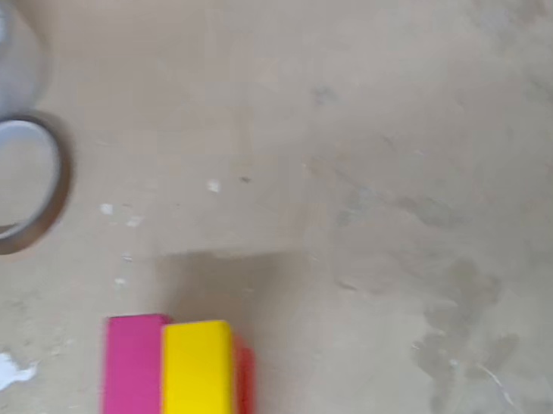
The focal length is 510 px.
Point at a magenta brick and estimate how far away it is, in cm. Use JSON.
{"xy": [131, 389], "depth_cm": 22.6}
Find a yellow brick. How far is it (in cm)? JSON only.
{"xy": [199, 396], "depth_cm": 21.7}
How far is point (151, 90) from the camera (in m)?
0.357
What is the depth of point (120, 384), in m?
0.228
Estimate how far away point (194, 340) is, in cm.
22.6
